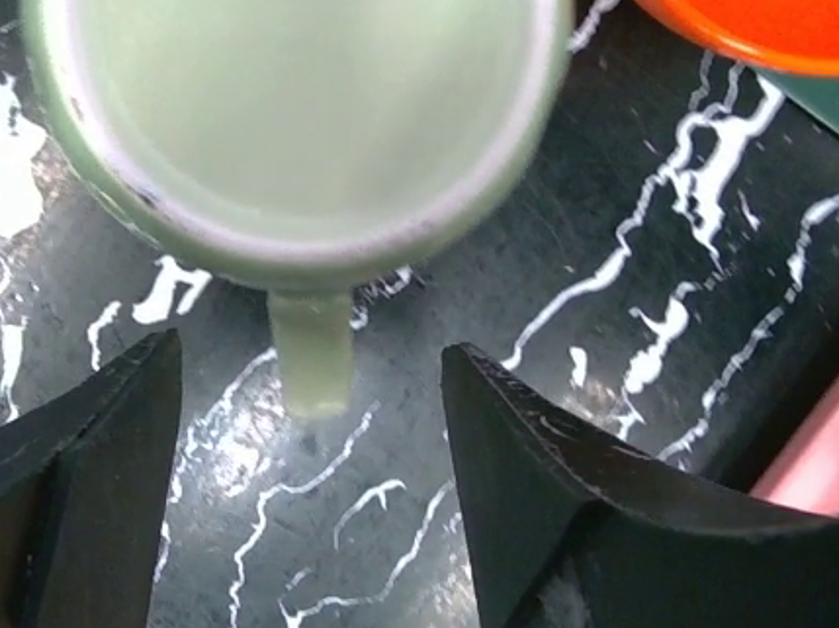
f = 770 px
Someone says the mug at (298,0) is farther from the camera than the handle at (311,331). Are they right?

No.

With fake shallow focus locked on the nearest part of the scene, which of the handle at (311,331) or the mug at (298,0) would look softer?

The handle.

